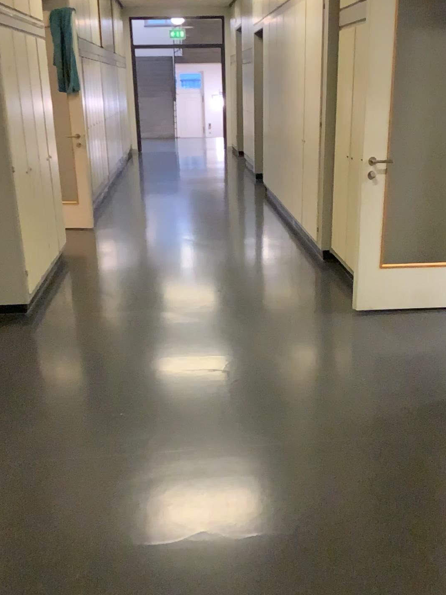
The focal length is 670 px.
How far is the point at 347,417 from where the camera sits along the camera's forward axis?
3.06m

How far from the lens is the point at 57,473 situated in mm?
2683

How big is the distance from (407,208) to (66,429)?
107 inches

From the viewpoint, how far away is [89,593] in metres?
2.04

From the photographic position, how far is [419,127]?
4372mm

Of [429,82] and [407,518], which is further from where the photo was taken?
[429,82]

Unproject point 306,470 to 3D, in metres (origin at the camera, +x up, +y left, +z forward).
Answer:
(-0.69, -0.33, 2.65)

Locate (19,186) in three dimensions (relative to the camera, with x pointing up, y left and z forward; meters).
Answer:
(0.77, 1.42, 4.70)

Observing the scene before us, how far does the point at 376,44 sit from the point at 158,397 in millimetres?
2446

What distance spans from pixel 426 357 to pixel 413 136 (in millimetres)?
1550

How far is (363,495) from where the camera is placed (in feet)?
8.10

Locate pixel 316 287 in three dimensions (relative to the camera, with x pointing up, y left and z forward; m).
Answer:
(0.07, -0.68, 4.90)

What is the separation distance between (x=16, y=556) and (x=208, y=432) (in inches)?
39.5

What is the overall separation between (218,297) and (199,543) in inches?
104

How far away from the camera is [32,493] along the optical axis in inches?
101

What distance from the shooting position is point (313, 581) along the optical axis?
2.06 metres

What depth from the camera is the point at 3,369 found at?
3.67m

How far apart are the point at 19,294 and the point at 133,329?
907 mm

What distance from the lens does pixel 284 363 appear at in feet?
12.0
